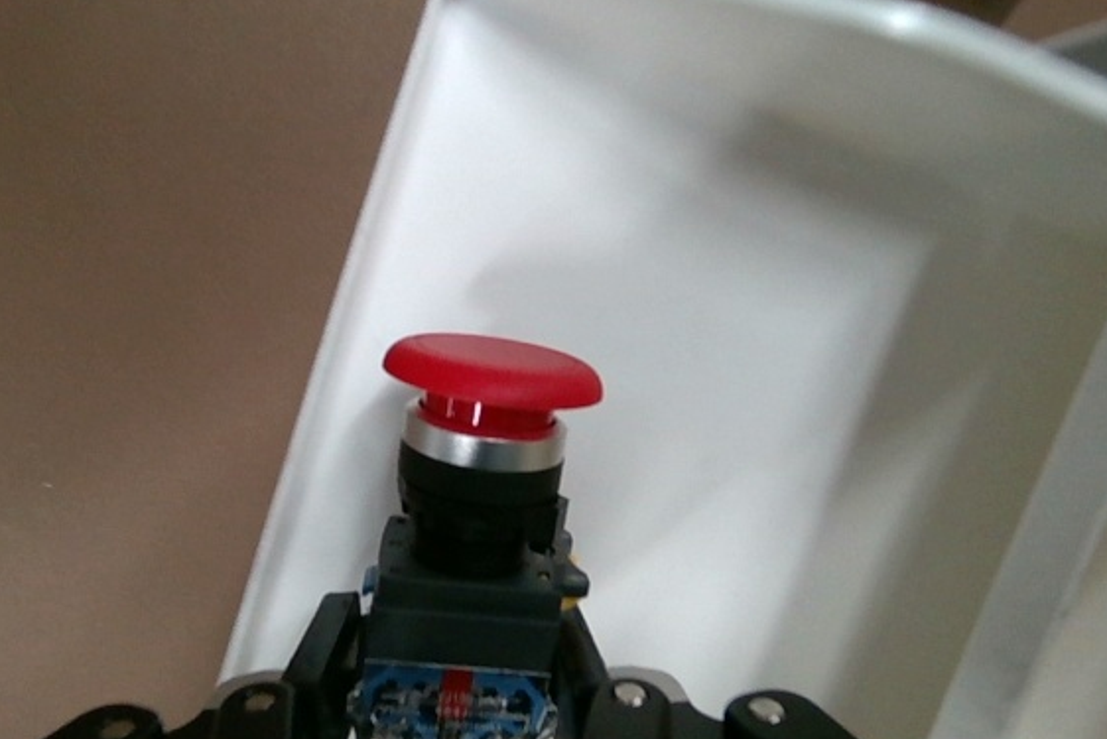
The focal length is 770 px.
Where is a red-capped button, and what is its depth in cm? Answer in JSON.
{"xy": [499, 389], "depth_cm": 12.8}
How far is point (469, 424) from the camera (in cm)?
13.2
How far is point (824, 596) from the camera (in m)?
0.194
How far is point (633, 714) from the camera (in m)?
0.111
